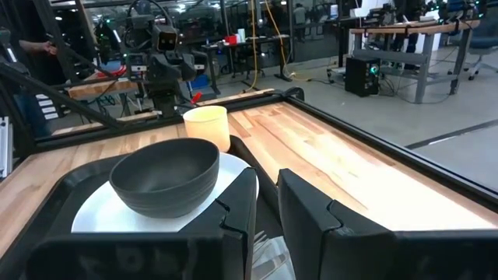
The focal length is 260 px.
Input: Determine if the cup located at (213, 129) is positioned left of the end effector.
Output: yep
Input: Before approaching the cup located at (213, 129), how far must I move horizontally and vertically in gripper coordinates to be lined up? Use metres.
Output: 0.08 metres to the left, then 0.10 metres down.
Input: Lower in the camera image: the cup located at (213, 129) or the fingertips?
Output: The fingertips.
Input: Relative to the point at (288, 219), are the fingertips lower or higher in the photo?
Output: Higher.
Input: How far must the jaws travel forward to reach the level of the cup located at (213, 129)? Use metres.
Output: 0.36 metres.
